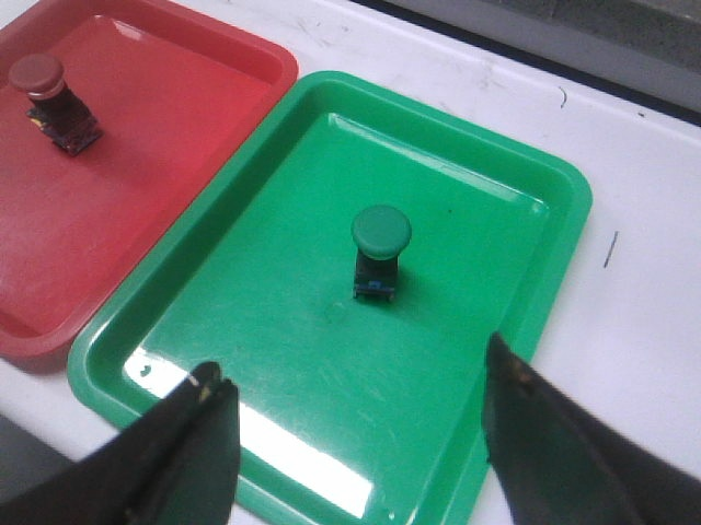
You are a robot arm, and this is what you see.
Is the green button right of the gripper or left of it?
Right.
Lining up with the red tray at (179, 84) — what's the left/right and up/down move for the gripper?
15.9 cm to the left and 3.8 cm up.
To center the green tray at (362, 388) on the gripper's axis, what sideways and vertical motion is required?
0.5 cm to the right and 14.3 cm down.
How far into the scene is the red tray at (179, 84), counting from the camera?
49.4 cm.
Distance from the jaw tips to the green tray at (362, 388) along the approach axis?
20.7 cm.
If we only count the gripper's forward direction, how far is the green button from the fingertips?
22.3 cm.
